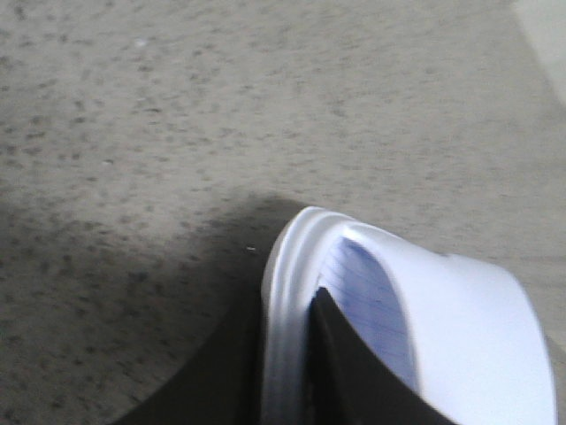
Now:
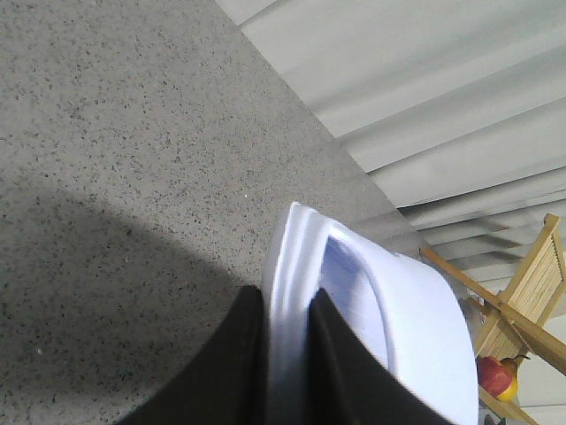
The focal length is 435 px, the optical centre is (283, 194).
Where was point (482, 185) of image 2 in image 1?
out of view
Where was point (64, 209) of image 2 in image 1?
hidden
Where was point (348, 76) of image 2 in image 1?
out of view
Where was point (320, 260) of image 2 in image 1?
moved
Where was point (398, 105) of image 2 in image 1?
out of view
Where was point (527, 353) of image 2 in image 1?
out of view
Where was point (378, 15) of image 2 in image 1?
out of view
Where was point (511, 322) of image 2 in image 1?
out of view
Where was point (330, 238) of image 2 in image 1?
moved
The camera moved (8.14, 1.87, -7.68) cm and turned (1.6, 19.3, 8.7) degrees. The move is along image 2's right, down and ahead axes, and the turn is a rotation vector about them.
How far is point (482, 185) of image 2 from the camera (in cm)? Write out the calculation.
Match in image 1: out of view, so can't triangulate
Estimated depth ~ 85.4 cm
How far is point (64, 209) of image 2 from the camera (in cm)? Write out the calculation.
Match in image 1: hidden, so can't triangulate
Estimated depth ~ 25.5 cm
